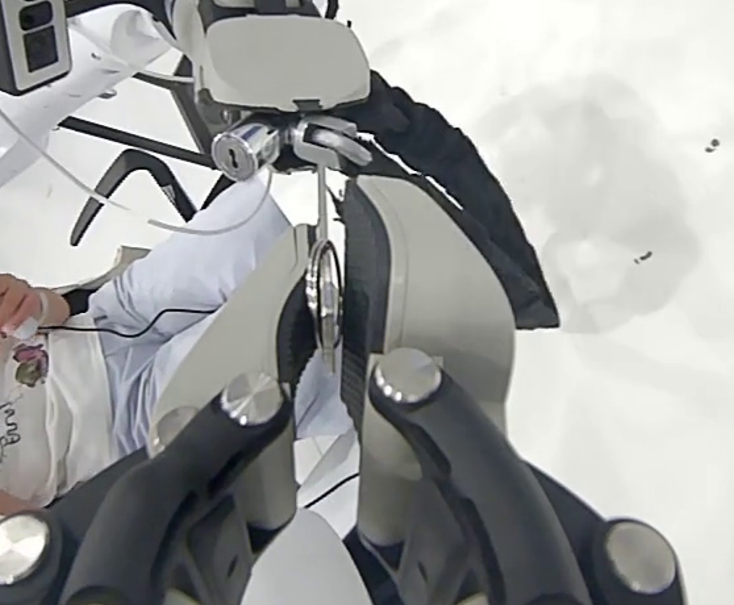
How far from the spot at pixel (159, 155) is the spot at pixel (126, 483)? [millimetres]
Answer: 1152 millimeters
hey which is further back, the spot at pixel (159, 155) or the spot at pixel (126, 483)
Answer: The spot at pixel (159, 155)
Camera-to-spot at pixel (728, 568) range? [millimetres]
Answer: 374 millimeters
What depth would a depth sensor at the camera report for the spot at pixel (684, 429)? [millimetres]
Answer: 398 millimeters
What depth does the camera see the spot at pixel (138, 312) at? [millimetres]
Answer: 906 millimeters
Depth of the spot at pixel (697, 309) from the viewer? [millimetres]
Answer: 396 millimeters
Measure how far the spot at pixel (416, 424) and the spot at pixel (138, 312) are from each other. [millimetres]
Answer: 890 millimeters
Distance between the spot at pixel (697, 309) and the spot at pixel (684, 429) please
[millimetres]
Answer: 74 millimeters
